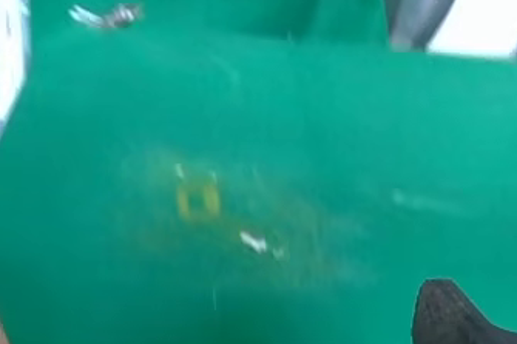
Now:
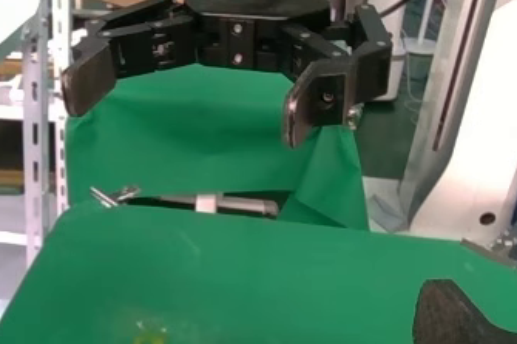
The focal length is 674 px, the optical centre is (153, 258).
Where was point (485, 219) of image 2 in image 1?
hidden
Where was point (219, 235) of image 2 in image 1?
[257, 58]
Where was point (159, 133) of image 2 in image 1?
out of view
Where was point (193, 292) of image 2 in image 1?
[242, 128]
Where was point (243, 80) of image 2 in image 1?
out of view
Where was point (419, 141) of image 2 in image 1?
out of view
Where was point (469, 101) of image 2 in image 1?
out of view
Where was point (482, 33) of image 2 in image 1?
out of view
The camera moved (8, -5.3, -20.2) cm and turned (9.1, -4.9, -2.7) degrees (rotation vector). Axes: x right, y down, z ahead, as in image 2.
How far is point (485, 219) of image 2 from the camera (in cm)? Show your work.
In image 1: hidden, so can't triangulate
Estimated depth ≈ 189.0 cm
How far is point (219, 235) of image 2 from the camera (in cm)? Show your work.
In image 1: (257, 58)
Lens distortion: small
Corrected for the turn = (257, 58) rotated by (-9.1, 4.9, 2.7) degrees = (319, 174)
Disparity in x = 319 − 219 = 100 px
Pixels from centre = 319 − 153 = 166 px
Depth = (focal length × move right − pixels from centre × move ahead) / disparity = (674 × 8 − 166 × (-20.2)) / 100 = (5392 − (-3353.2)) / 100 = 8745.2 / 100 = 87.5 cm
